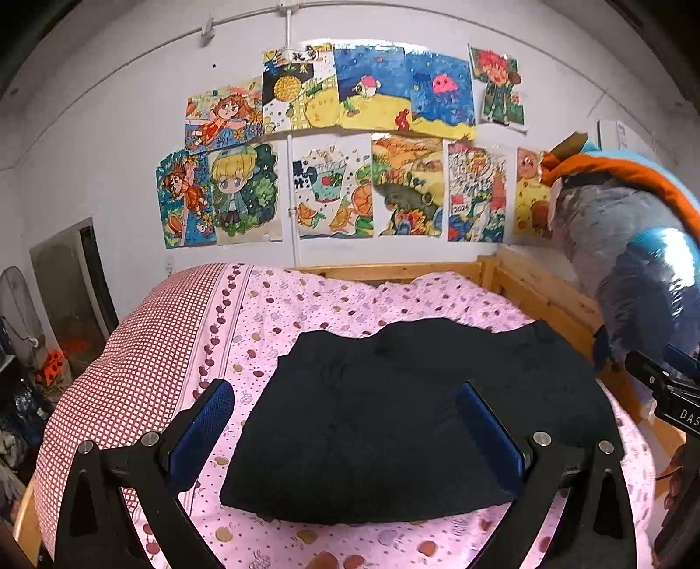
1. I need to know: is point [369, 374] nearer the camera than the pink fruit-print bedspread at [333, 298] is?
Yes
